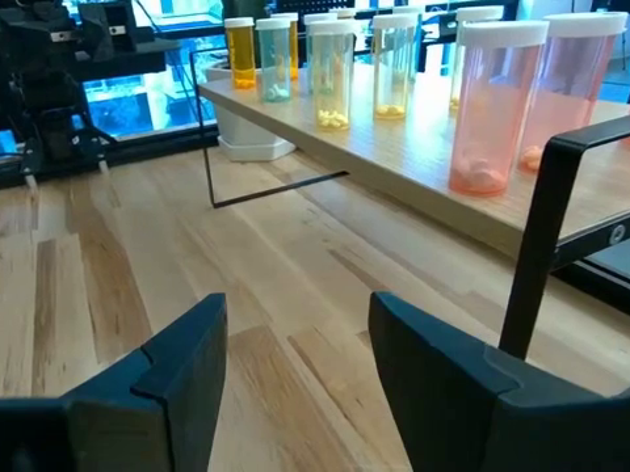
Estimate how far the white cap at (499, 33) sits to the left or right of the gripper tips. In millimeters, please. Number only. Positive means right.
+72
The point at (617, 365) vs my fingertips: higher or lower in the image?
lower
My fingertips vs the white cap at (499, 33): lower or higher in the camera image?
lower
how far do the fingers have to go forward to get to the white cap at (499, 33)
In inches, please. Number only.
2.7
